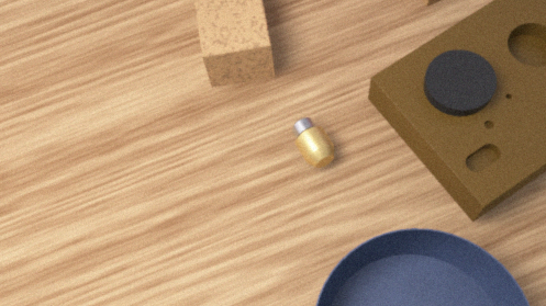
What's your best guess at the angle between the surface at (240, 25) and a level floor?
0°
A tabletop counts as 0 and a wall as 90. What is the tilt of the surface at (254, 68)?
90°
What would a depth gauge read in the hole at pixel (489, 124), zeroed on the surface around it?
4 mm
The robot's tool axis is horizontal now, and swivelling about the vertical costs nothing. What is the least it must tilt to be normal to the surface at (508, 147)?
90°
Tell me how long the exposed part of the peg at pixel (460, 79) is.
10 mm
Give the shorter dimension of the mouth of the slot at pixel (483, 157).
15 mm
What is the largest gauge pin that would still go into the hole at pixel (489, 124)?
7 mm
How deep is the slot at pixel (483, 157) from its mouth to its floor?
8 mm
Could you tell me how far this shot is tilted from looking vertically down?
26°
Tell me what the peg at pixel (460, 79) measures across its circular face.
51 mm
